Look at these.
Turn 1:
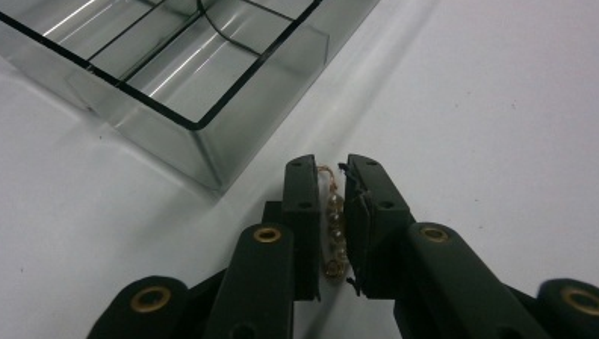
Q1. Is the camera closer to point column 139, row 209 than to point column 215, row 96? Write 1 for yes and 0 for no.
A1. 1

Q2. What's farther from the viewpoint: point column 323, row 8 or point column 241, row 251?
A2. Point column 323, row 8

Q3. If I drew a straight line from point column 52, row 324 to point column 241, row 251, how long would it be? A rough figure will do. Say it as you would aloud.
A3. Three inches

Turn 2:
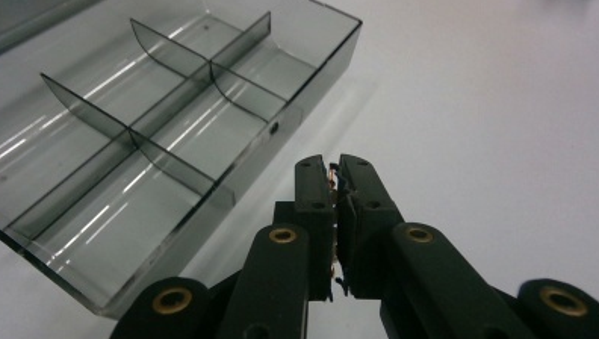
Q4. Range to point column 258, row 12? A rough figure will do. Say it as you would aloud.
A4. Nine inches

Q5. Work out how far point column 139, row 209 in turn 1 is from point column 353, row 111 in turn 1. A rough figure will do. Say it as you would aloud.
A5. Three inches

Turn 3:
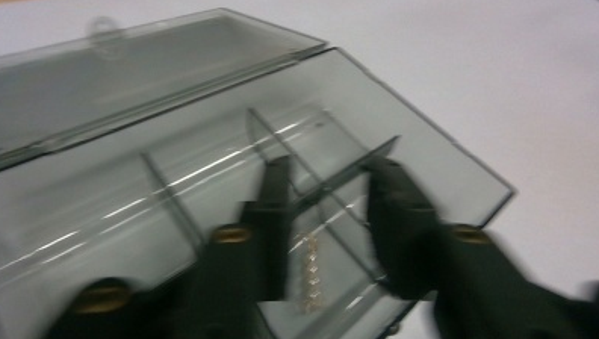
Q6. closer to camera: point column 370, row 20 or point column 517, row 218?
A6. Point column 517, row 218

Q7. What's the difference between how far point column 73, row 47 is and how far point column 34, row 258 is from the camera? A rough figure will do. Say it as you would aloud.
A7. Three inches

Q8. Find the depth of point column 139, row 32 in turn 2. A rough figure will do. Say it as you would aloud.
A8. Eight inches

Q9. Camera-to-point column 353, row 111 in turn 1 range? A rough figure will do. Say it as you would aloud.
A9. Five inches

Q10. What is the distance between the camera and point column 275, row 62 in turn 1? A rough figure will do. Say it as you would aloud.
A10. Three inches

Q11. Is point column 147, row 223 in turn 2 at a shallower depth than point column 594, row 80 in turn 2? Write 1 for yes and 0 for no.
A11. 1

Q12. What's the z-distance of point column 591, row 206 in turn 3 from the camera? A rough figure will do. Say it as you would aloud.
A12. Nine inches

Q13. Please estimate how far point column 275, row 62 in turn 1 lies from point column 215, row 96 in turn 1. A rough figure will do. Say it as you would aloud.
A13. Two inches

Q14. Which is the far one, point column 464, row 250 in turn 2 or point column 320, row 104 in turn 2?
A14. Point column 320, row 104 in turn 2

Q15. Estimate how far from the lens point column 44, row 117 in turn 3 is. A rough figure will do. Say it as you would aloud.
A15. Seven inches

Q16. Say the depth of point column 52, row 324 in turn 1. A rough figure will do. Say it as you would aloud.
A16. Four inches

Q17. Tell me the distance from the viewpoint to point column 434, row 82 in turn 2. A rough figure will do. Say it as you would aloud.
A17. Nine inches

